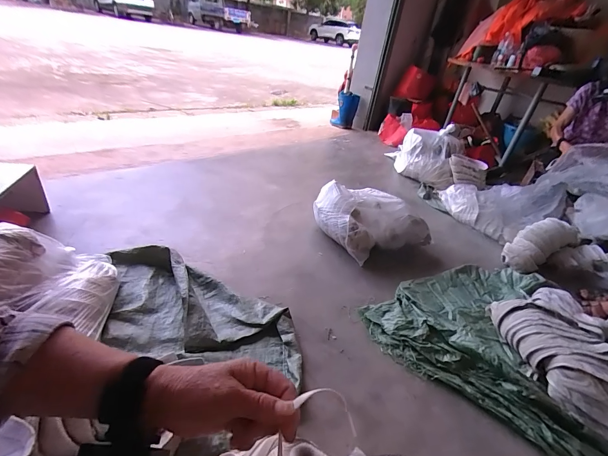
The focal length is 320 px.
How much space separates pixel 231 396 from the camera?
0.880 ft

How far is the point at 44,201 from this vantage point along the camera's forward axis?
4.395 feet

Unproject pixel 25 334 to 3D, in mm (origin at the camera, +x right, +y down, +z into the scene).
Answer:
(-237, 91, 270)

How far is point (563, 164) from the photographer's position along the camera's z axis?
56.37 inches

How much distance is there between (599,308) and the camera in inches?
49.64

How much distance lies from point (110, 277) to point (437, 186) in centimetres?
205.1

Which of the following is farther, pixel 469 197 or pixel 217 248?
pixel 469 197

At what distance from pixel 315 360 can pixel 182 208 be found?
3.290ft

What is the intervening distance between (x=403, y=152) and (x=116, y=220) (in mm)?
2037

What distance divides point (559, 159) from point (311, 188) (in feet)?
4.079

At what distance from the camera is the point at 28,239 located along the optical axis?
0.905 m

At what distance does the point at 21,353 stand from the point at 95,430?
1.654 feet

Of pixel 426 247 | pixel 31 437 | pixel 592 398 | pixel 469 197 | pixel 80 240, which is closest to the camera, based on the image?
pixel 31 437

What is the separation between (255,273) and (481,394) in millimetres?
848

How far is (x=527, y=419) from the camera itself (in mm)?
875

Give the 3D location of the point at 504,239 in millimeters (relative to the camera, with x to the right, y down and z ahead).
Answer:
(1085, 63, 1721)

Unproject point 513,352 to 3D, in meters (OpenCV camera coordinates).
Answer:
(0.715, 0.423, 1.084)

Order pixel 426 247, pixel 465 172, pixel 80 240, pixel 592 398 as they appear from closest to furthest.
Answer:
pixel 592 398, pixel 80 240, pixel 426 247, pixel 465 172

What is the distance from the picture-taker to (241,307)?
105.3cm

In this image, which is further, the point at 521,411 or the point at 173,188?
the point at 173,188

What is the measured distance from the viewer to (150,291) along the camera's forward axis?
41.60 inches

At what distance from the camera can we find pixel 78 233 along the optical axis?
4.459 feet

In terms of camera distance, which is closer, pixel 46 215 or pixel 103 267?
pixel 103 267
